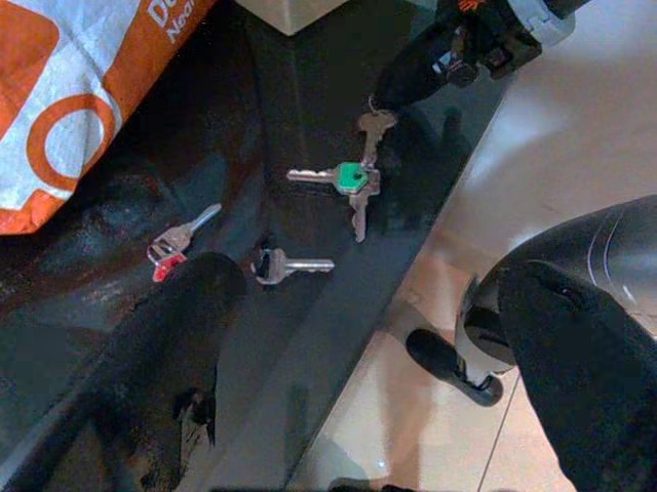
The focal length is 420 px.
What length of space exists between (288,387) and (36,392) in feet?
0.467

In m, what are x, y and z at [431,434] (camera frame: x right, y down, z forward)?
(0.192, 0.362, 0.805)

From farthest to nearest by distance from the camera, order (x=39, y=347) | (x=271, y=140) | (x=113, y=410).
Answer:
(x=271, y=140)
(x=39, y=347)
(x=113, y=410)

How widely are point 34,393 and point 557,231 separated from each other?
41.4cm

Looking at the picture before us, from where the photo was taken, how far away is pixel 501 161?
0.634m

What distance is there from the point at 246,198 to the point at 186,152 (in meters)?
0.061

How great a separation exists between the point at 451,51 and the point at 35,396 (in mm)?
301

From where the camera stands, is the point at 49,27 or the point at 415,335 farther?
the point at 415,335

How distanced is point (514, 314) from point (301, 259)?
0.166 metres

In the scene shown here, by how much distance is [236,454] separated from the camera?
218 millimetres

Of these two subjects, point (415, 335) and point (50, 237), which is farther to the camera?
point (415, 335)

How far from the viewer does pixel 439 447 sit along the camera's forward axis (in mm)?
794

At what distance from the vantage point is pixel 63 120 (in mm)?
238

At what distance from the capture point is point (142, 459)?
0.204 ft

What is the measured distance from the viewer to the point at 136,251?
0.264 metres

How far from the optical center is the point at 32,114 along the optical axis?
0.223 metres

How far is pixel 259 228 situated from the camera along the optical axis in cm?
26.7

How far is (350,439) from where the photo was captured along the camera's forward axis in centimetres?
81.2

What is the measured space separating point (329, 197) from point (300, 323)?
0.085m

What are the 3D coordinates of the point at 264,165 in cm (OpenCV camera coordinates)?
(-4.7, -5.6, 28.7)

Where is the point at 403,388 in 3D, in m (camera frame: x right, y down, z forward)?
(0.145, 0.288, 0.844)

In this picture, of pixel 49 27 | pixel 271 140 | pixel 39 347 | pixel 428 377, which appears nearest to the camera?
pixel 49 27

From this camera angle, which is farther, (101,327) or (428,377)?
(428,377)
